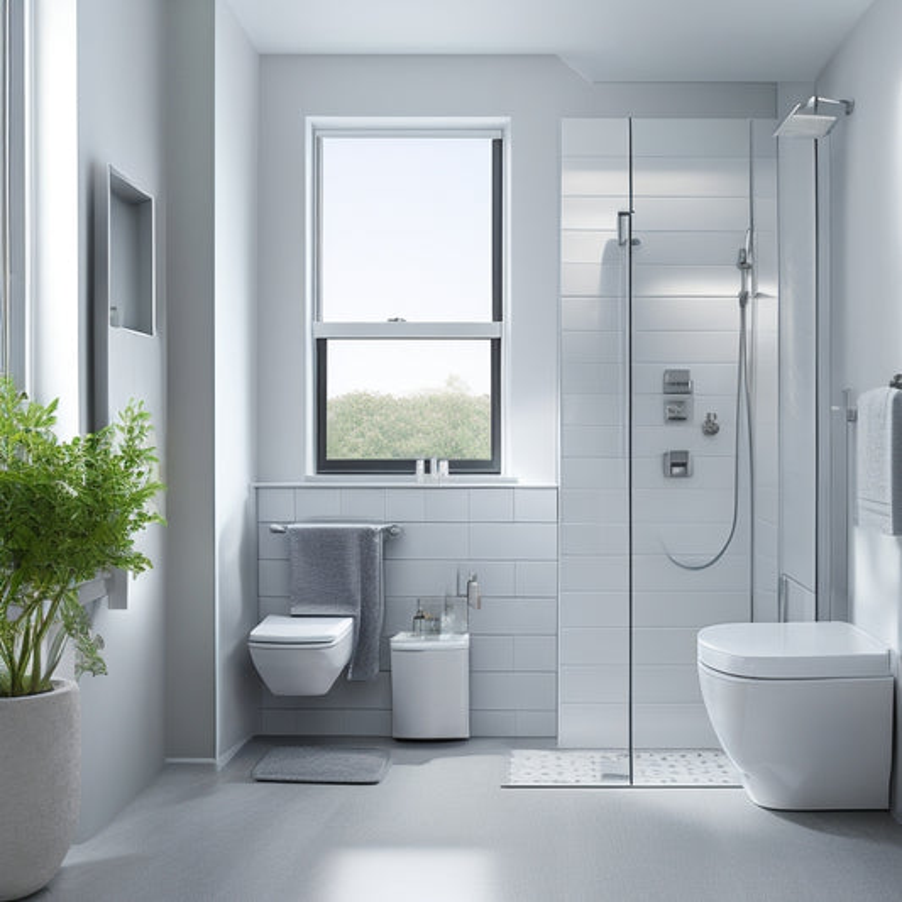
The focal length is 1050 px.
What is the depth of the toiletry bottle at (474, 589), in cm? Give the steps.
Edges: (473, 573), (474, 609)
Physical size: about 14.1 cm
Apparent size = sqrt((474 - 473)^2 + (609 - 573)^2) = 36 px
Distance = focal length * physical size / apparent size = 1050 * 14.1 / 36 = 411.2 cm
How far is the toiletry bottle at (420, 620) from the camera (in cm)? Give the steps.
Edges: (421, 606), (417, 635)
Physical size: about 11.7 cm
Apparent size = sqrt((421 - 417)^2 + (635 - 606)^2) = 29 px
Distance = focal length * physical size / apparent size = 1050 * 11.7 / 29 = 423.6 cm
